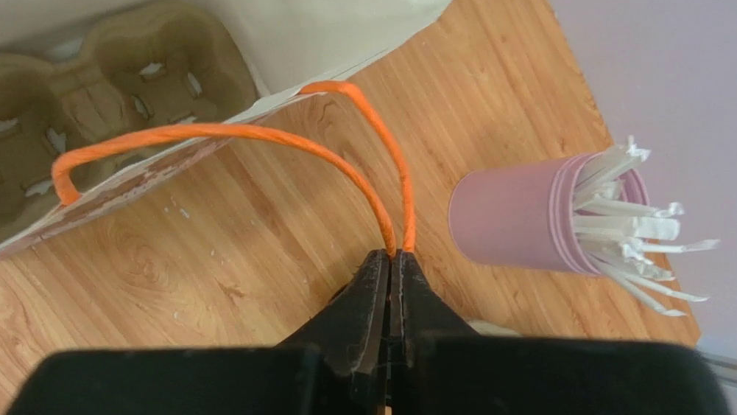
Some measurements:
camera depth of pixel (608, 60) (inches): 22
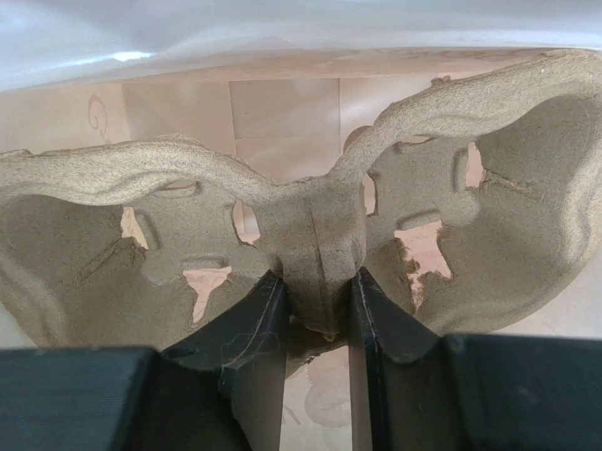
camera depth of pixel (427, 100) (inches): 4
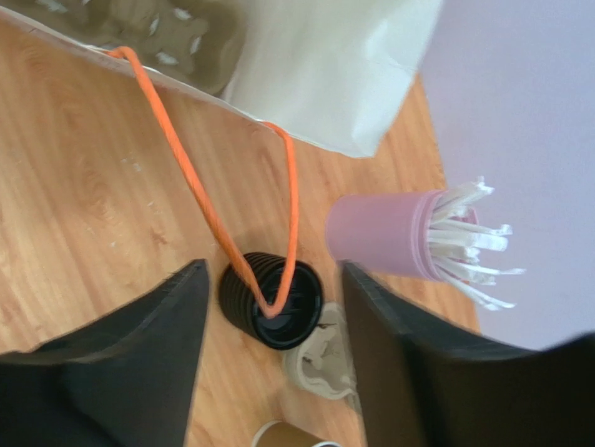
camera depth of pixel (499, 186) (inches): 26
